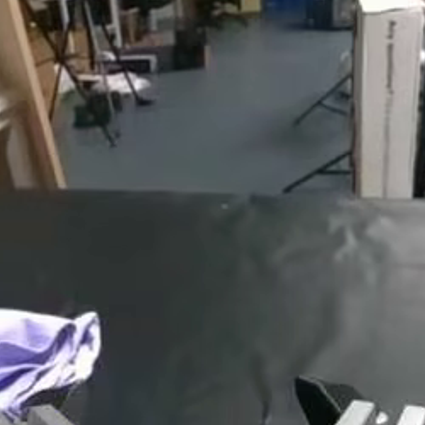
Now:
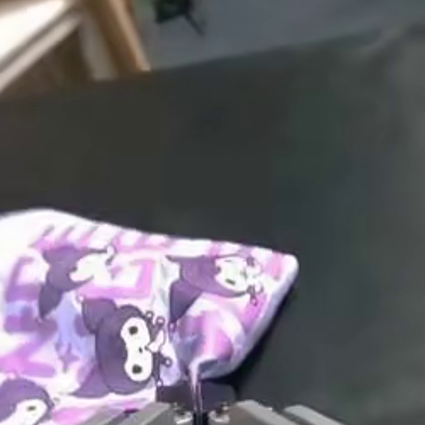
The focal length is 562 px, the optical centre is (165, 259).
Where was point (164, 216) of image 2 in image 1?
[52, 301]
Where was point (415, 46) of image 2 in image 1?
[254, 213]
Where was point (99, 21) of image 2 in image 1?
[25, 128]
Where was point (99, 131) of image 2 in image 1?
[15, 232]
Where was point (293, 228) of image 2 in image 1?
[148, 327]
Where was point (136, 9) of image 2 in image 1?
[57, 113]
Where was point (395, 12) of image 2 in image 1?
[279, 163]
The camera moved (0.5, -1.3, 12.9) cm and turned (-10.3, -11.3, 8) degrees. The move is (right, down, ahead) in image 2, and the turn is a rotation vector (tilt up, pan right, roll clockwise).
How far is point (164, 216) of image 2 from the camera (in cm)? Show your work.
In image 1: (52, 301)
Lens distortion: small
Corrected for the turn = (52, 301) rotated by (10.3, 11.3, -8) degrees = (164, 207)
Parallax in y = 207 - 216 = -9 px, too small to triangulate
Depth by eye ≈ 36.2 cm
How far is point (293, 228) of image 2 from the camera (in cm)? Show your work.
In image 1: (148, 327)
Lens distortion: small
Corrected for the turn = (148, 327) rotated by (10.3, 11.3, -8) degrees = (262, 220)
Parallax in x = 262 - 293 = -31 px
Pixels from centre = 262 - 165 = 97 px
Depth = (focal length · move right - pixels from centre · move ahead) / parallax = (562 · 0.5 - 97 · 12.9) / (-31) = (281 - 1251.3) / (-31) = -970.3 / (-31) = 31.3 cm
